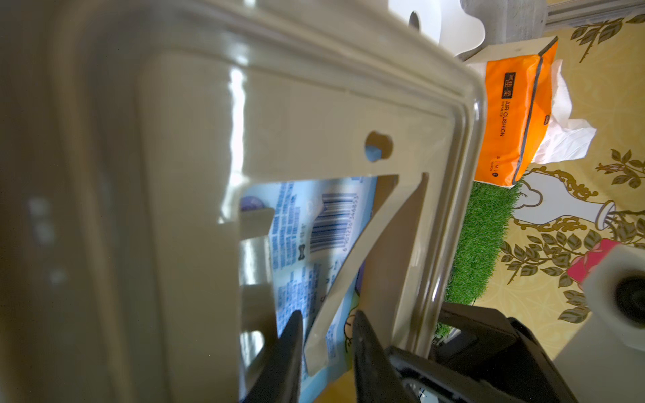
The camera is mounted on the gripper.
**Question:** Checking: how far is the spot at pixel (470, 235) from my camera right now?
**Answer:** 42.7 centimetres

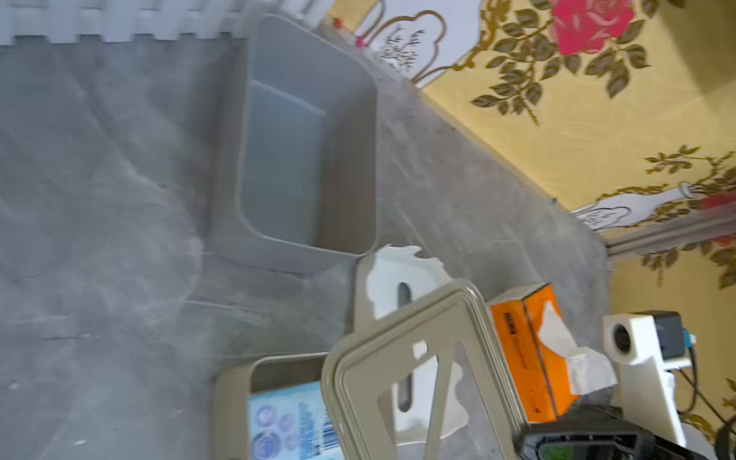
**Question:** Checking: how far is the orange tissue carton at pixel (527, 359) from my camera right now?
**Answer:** 46.8 centimetres

